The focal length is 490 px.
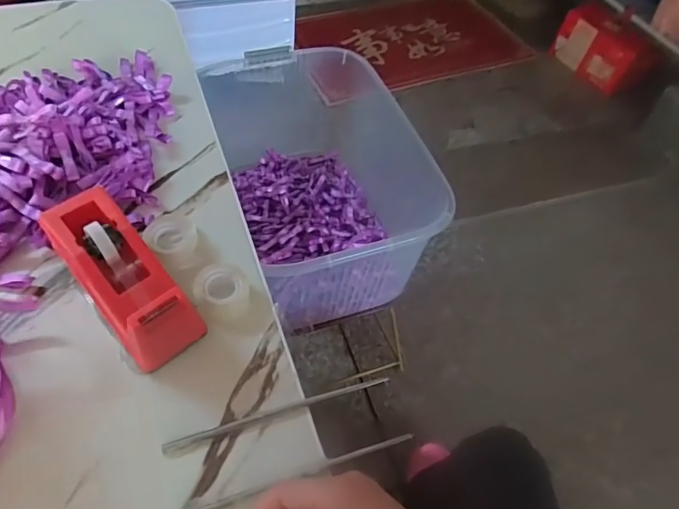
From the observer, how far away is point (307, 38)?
2085mm

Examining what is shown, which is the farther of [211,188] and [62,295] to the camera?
[211,188]

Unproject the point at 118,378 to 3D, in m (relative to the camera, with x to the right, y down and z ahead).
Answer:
(-0.178, 0.100, 0.384)

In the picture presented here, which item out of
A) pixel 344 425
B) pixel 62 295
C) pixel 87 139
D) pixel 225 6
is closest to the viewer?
pixel 62 295

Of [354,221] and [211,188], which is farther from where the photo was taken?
[354,221]

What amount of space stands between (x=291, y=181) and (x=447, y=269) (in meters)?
0.596

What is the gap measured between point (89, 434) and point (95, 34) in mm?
564

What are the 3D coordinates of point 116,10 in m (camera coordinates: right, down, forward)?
(-0.325, -0.356, 0.684)

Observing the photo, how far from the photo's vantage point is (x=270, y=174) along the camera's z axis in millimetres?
1033

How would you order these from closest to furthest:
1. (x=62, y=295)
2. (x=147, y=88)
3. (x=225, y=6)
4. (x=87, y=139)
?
(x=62, y=295) → (x=87, y=139) → (x=147, y=88) → (x=225, y=6)

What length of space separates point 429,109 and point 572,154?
0.527 m

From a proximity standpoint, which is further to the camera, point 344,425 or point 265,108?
point 265,108

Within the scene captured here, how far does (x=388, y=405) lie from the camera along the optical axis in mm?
1164

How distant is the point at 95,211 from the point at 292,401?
0.226 m

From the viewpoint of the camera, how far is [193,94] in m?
0.595

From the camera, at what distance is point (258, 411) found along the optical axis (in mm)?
380

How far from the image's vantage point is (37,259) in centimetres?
44.2

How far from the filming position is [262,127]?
1801 millimetres

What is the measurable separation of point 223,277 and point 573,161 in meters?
1.448

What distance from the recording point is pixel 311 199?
987 mm

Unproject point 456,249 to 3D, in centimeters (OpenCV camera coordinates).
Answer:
(34.1, -1.7, 145.0)

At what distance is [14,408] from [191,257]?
0.595 feet

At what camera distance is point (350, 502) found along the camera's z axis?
0.299 meters
